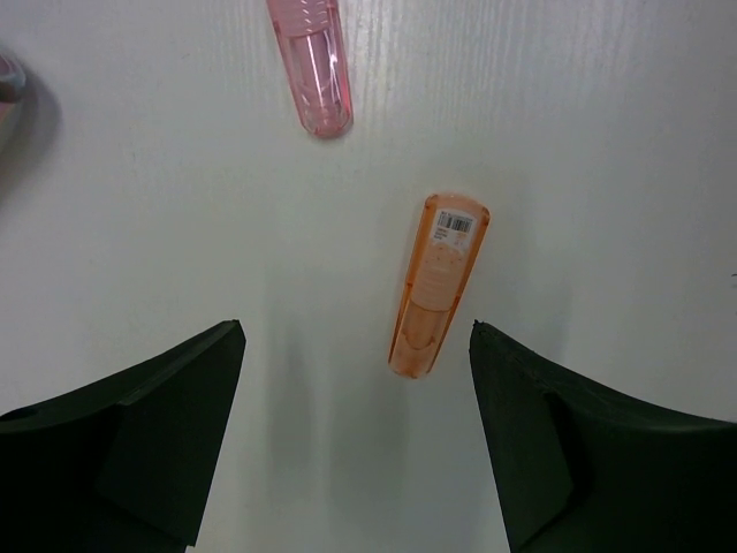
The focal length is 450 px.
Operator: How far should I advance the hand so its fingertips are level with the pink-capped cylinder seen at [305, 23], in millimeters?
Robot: About 100 millimeters, forward only.
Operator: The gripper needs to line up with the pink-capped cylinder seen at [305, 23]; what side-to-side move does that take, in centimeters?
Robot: My estimate is 1.8 centimeters left.
